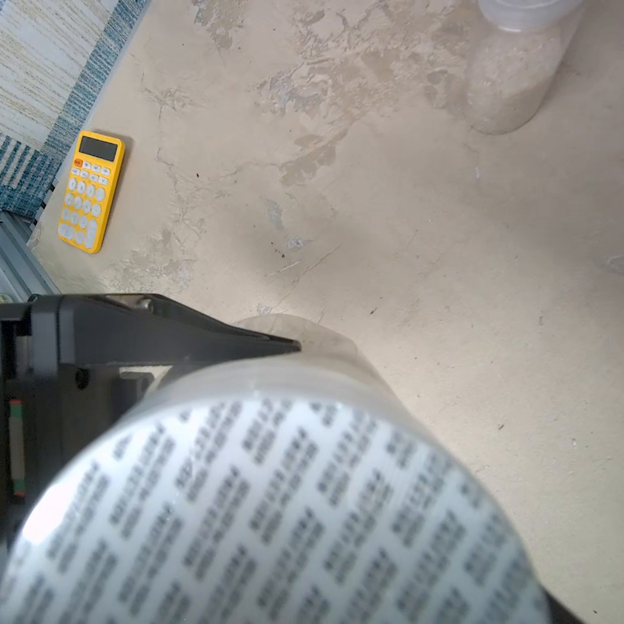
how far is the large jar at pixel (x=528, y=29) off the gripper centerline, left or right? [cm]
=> Right by 14.0 centimeters.
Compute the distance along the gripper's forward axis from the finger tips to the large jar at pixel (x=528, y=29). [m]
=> 0.169 meters.
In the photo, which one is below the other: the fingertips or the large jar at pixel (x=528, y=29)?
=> The fingertips.
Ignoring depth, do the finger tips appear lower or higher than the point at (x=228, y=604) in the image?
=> Higher.
